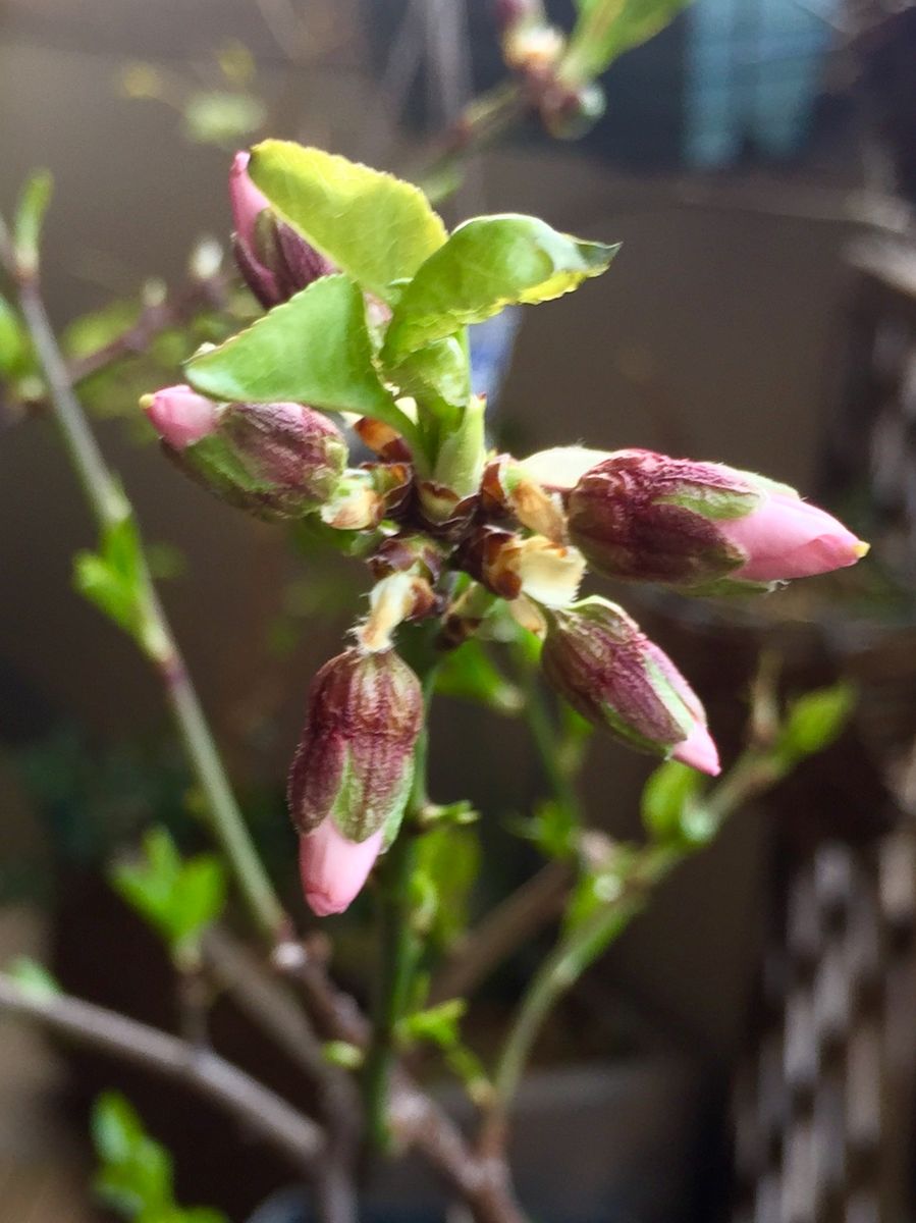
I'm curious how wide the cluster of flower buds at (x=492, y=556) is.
Something like 3.3 cm.

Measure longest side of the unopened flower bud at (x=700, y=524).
My estimate is 1.4 cm.

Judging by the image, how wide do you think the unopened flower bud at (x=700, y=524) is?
Looks like 0.6 cm.

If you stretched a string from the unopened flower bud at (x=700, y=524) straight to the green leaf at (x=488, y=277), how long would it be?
The distance is about 1.6 cm.

